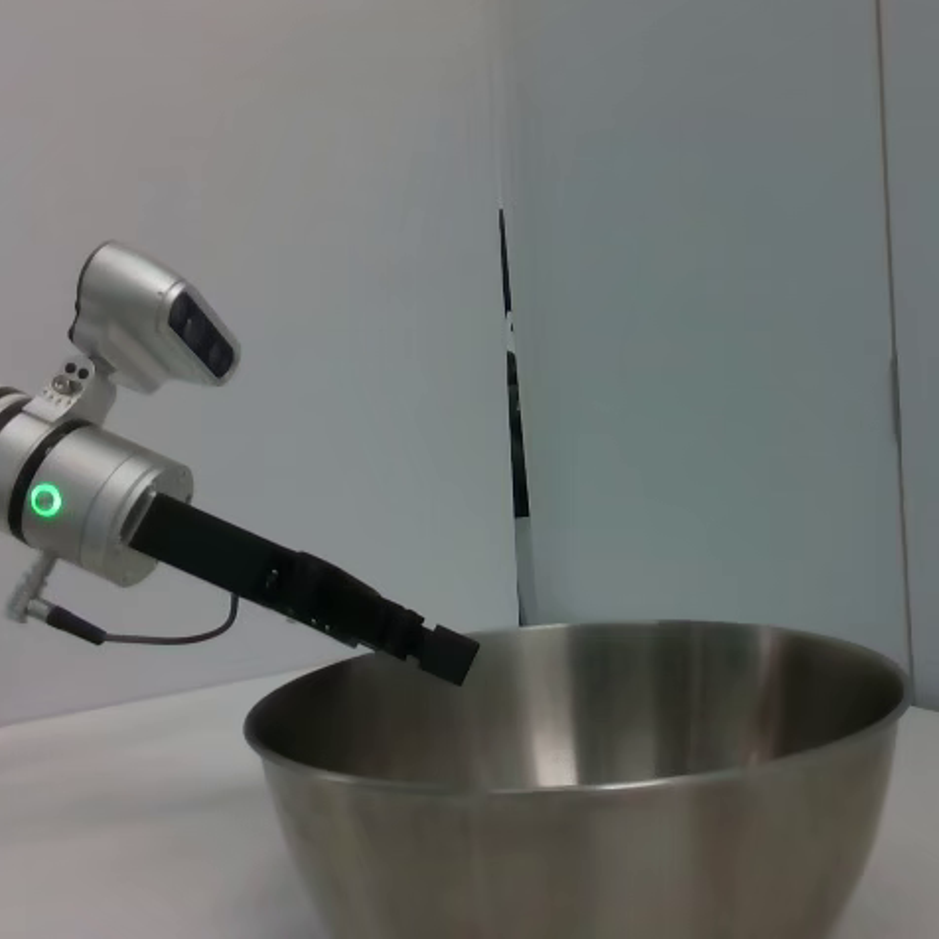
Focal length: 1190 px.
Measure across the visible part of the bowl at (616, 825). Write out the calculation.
True size ≈ 18.1 cm
Opposite edges: (269, 780), (886, 780)
Size in the image = 886 − 269 = 617 px
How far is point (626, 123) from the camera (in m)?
0.857
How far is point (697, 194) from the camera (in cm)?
80.9
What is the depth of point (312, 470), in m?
0.891
